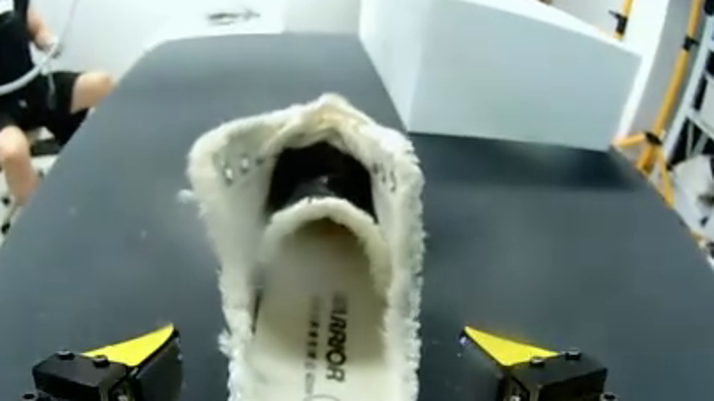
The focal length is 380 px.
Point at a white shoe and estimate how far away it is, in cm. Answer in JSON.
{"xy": [341, 172], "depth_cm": 19.8}
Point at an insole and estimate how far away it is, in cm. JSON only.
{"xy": [325, 387], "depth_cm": 14.3}
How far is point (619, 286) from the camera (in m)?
0.22
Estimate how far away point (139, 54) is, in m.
1.41
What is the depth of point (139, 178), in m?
0.29
